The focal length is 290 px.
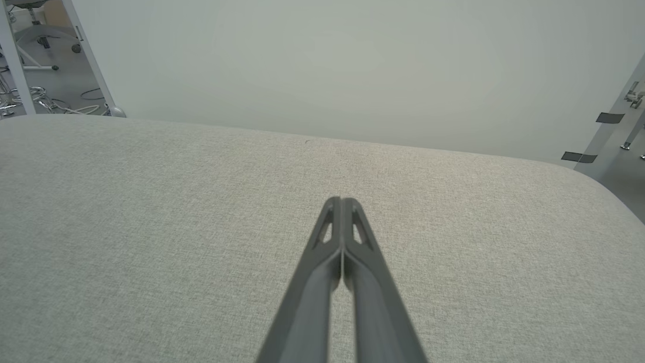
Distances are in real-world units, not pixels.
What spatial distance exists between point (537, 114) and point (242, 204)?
579 millimetres

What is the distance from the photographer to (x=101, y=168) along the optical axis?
0.362 m

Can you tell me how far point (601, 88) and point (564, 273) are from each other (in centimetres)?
44.4

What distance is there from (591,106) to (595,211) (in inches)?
11.92

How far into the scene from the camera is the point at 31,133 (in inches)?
17.61

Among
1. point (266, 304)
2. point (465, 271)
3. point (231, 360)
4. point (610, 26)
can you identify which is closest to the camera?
point (231, 360)

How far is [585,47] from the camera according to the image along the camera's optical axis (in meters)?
0.453

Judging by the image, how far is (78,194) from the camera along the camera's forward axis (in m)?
0.322

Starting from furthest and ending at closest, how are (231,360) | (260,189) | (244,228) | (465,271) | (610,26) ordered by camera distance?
(610,26) > (260,189) > (244,228) > (465,271) > (231,360)

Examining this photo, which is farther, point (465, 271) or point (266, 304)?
point (465, 271)

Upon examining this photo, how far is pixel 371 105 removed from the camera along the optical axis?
0.616 m

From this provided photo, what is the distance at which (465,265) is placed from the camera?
25.8 centimetres

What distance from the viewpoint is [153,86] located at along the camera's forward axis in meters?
0.734

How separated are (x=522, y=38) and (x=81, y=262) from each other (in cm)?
67.8

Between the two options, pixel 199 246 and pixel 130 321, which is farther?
pixel 199 246

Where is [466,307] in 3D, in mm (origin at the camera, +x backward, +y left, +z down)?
(-226, -116, 101)

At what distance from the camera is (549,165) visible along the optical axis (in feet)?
1.407

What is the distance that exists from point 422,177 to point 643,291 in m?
0.236

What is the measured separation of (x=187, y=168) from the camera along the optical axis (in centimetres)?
36.2

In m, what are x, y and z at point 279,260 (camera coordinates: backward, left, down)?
(-0.256, 0.038, 0.070)

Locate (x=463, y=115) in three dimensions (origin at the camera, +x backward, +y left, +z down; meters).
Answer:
(-0.578, -0.292, -0.136)

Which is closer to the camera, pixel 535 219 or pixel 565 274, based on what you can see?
pixel 565 274

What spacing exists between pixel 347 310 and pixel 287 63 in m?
0.528
